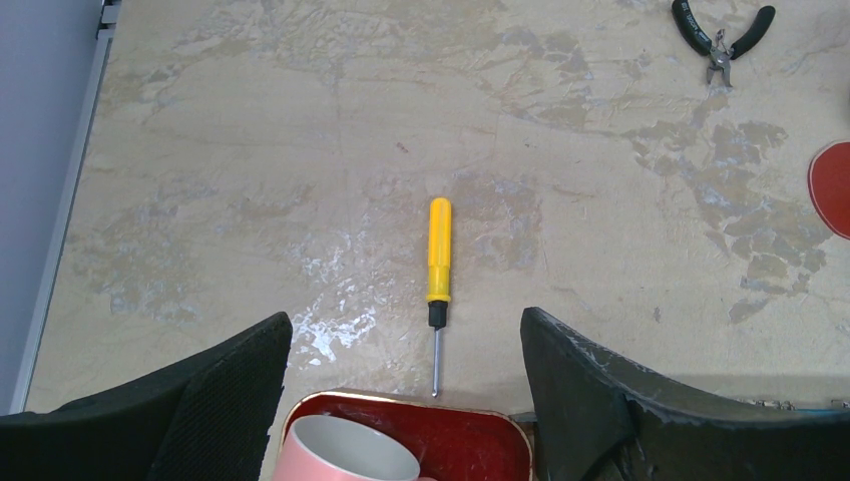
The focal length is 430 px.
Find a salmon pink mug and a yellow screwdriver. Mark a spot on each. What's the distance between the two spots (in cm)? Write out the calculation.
Salmon pink mug: at (335, 450), depth ≈ 24.6 cm
Yellow screwdriver: at (438, 298), depth ≈ 31.2 cm
Difference in the image plane ≈ 10.0 cm
Depth difference = 31.2 - 24.6 = 6.6 cm
Total distance = √(difference in the image plane² + depth difference²) = √(10.0² + 6.6²) = 12.0 cm
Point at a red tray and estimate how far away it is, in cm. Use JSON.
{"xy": [467, 445], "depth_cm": 29.2}
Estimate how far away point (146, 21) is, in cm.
41.8
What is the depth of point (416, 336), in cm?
32.2
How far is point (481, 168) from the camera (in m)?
0.356
